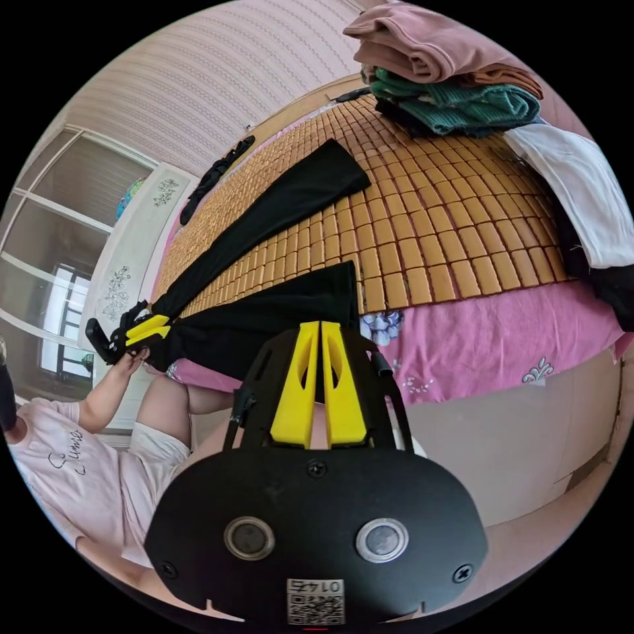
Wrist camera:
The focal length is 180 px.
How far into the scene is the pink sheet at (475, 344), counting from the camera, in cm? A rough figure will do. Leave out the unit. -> 14
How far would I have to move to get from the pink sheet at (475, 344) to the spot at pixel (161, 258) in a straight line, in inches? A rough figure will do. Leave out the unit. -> 75
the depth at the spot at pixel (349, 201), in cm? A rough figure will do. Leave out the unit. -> 25
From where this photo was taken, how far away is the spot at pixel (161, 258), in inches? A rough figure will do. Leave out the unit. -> 47
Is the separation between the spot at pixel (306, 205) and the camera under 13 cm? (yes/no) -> no
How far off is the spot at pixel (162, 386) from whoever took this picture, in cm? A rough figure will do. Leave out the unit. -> 54
